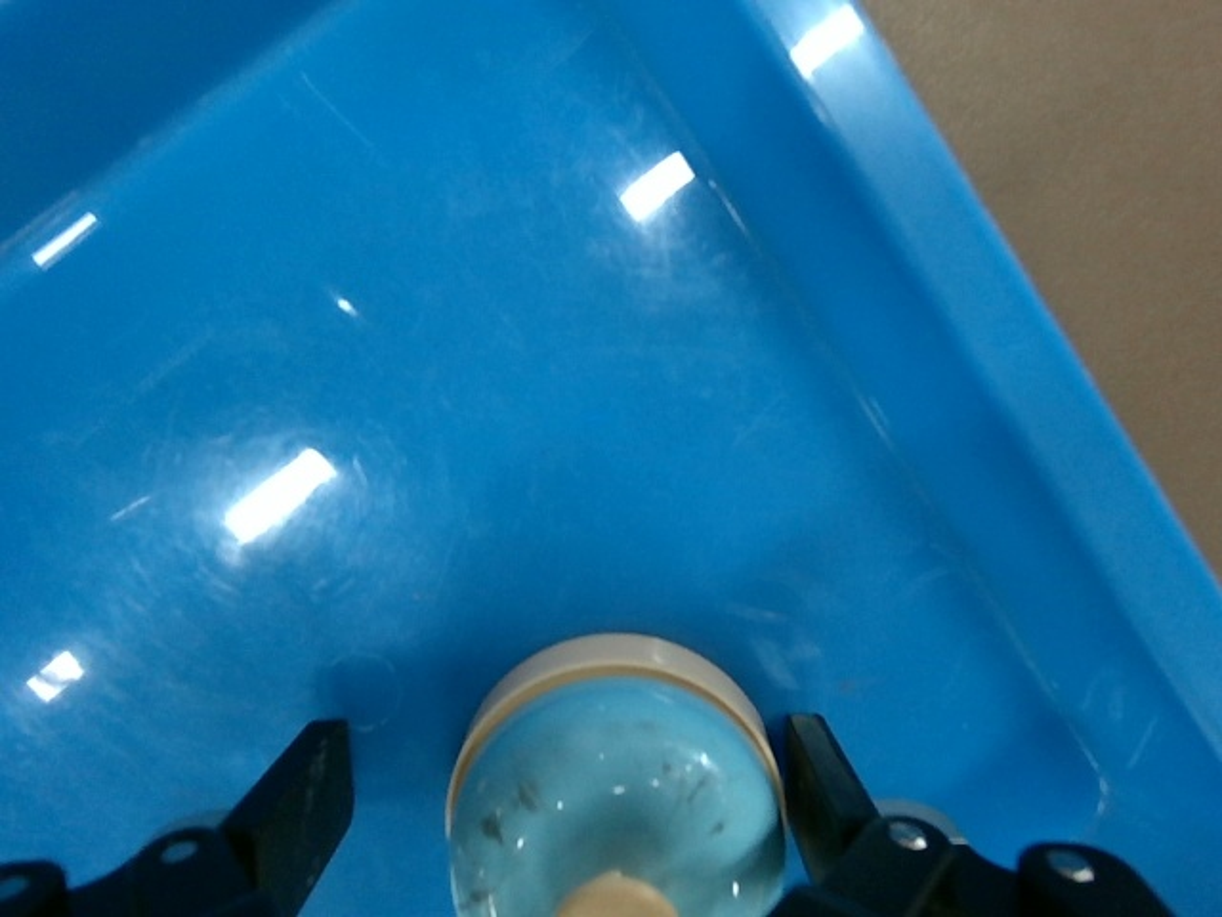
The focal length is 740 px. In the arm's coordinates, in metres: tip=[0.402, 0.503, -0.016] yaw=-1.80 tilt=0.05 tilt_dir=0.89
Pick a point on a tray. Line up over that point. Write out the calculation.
Tray: at (993, 342)
Where the gripper would land: (566, 730)
Error right in the picture ≈ 0.071 m
Error up in the picture ≈ 0.081 m
Picture right, in the arm's axes = (cos(yaw), sin(yaw)) = (cos(-1.80), sin(-1.80)) = (-0.227, -0.974)
Picture up, in the arm's axes = (-sin(yaw), cos(yaw)) = (0.974, -0.227)
Move = error right × picture right + error up × picture up = 0.071 × (-0.227, -0.974) + 0.081 × (0.974, -0.227) = (0.063, -0.088) m
New position = tip + move = (0.402, 0.503) + (0.063, -0.088) = (0.465, 0.415) m
Distance to move = √(0.063² + (-0.088)²) = 0.108 m
Lined up before moving (within 0.02 m)? 0.108 ≥ 0.02, so no
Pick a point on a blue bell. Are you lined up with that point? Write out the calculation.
Blue bell: at (615, 774)
Where the gripper would land: (566, 730)
Error right in the picture ≈ 0.014 m
Error up in the picture ≈ 0.012 m, after correcting for the viewing angle (in raw pixels, the point is below the landing spot)
Picture right, in the arm's axes = (cos(yaw), sin(yaw)) = (cos(-1.80), sin(-1.80)) = (-0.227, -0.974)
Picture up, in the arm's axes = (-sin(yaw), cos(yaw)) = (0.974, -0.227)
Move = error right × picture right + error up × picture up = 0.014 × (-0.227, -0.974) + 0.012 × (0.974, -0.227) = (0.009, -0.016) m
New position = tip + move = (0.402, 0.503) + (0.009, -0.016) = (0.411, 0.487) m
Distance to move = √(0.009² + (-0.016)²) = 0.018 m
Lined up (within 0.02 m)? 0.018 < 0.02, so yes
